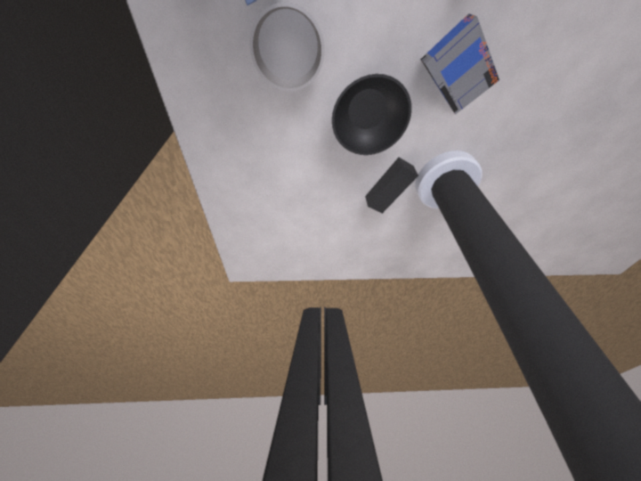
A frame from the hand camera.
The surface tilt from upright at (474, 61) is 77 deg.
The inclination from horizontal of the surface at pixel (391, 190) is 0 deg.
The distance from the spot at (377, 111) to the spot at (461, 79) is 96 millimeters.
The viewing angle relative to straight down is 46 deg.
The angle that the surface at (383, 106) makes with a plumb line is 87 deg.
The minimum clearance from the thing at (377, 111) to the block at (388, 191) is 38 millimeters.
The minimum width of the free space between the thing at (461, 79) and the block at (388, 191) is 79 millimeters.
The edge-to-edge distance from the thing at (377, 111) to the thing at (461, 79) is 29 millimeters.
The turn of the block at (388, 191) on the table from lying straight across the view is 59 deg.
